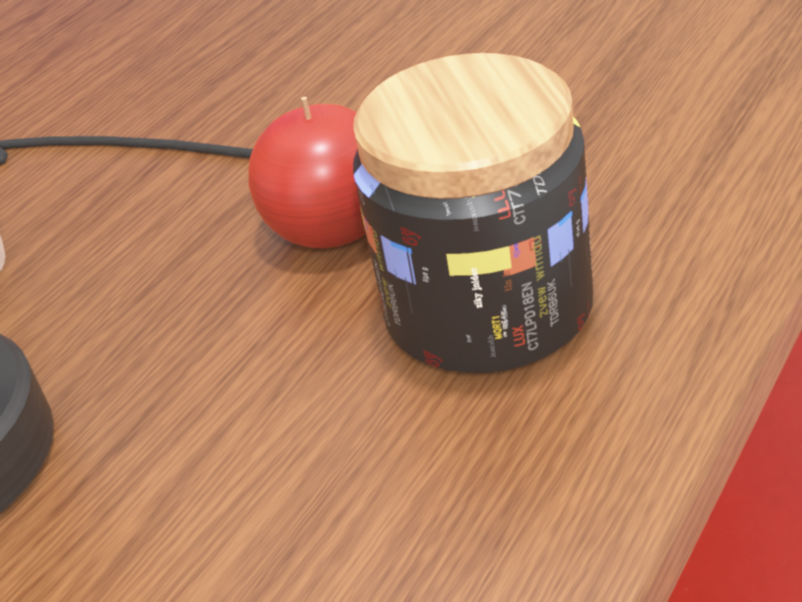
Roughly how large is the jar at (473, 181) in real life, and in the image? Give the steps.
Physical size ≈ 12.5 cm
Edge pixels: (447, 57), (513, 368)
Apparent size = √((513 − 447)² + (368 − 57)²) = 318 px
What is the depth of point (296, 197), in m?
0.514
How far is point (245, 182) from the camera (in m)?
0.608
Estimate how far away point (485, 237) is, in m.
0.421
